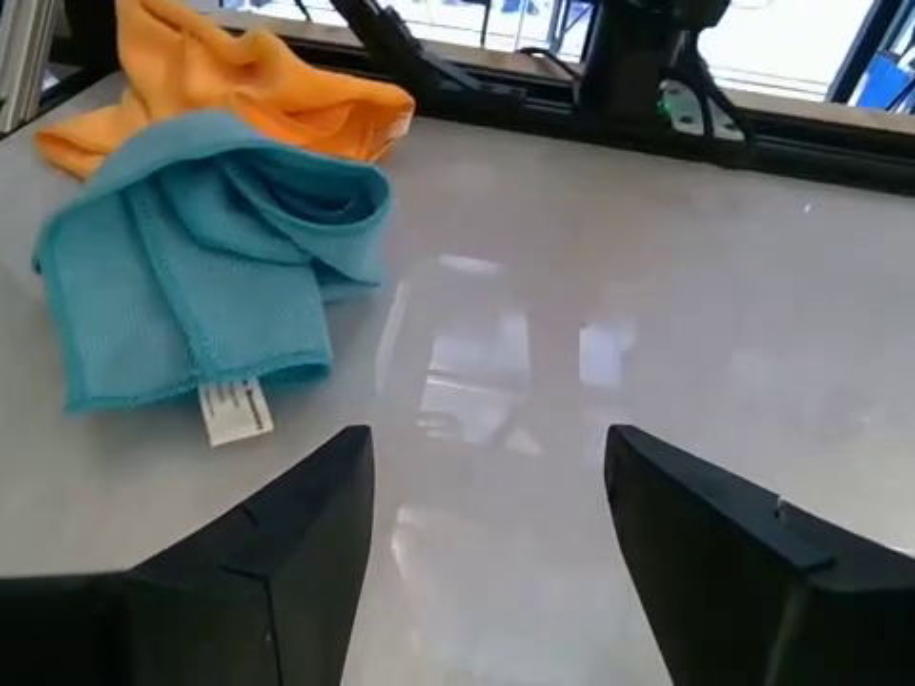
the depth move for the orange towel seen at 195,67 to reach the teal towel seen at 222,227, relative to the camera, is closer
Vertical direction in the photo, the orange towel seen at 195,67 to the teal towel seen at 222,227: down.
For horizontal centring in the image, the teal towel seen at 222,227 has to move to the right.
